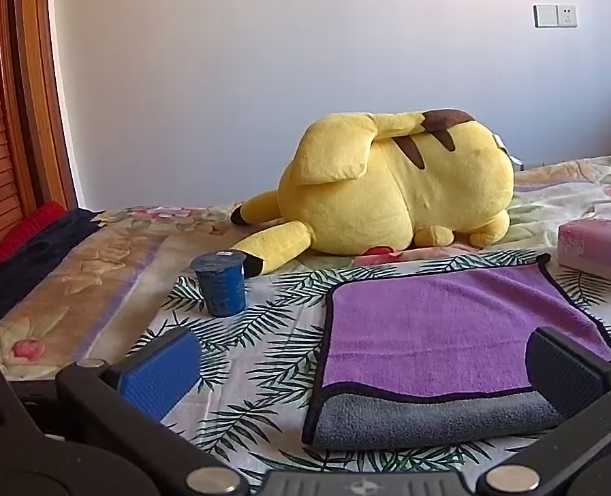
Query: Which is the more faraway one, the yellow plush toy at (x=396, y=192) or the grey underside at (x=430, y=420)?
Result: the yellow plush toy
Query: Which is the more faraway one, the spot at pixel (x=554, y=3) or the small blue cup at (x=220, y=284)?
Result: the spot at pixel (x=554, y=3)
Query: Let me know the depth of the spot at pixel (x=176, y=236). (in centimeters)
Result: 93.1cm
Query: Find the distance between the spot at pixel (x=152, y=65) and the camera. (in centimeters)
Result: 173.4cm
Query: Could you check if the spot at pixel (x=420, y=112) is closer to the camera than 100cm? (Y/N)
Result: Y
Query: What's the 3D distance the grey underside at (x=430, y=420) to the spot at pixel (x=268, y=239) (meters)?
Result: 0.431m
